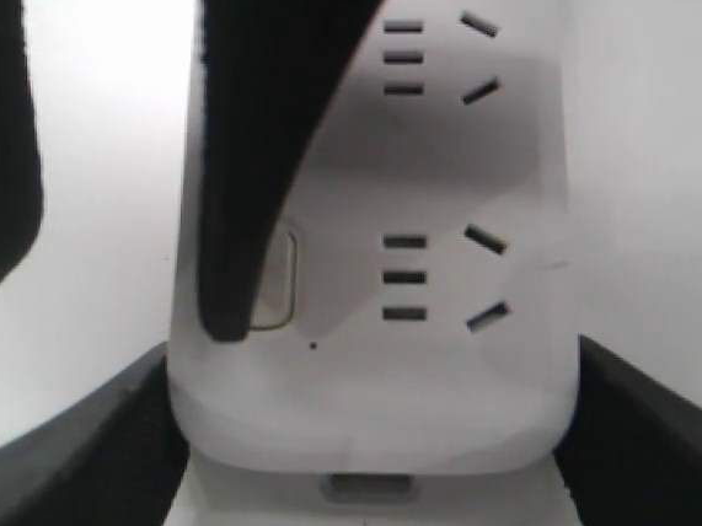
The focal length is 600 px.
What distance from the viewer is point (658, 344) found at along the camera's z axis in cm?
13.5

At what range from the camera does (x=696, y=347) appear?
0.442 ft

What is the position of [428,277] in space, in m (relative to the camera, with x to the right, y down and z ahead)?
(0.014, 0.002, 0.106)

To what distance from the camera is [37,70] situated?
0.15 m

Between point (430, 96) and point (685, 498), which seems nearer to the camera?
point (685, 498)

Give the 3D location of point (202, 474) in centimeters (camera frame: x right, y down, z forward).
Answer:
(-3.1, 4.4, 12.9)

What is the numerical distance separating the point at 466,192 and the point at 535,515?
0.07m

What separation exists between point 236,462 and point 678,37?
14.2cm

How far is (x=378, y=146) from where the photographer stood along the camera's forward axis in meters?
0.11

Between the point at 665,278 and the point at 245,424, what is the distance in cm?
9.9

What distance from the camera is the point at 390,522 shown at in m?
0.13

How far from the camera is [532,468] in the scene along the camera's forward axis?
12.9 centimetres

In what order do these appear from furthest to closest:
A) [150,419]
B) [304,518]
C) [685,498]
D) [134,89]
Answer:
[134,89], [304,518], [150,419], [685,498]

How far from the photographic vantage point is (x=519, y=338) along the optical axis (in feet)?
0.34

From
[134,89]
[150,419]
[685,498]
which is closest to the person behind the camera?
[685,498]

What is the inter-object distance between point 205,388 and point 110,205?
6.2 cm

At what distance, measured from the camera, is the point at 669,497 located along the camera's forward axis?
0.08 m

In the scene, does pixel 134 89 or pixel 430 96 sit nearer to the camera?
pixel 430 96

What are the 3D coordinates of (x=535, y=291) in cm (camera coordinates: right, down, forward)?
(3.2, 0.5, 10.5)

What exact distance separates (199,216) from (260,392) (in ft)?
0.11

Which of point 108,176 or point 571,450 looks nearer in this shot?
point 571,450

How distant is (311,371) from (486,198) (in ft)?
0.14

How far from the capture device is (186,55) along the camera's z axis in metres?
0.15
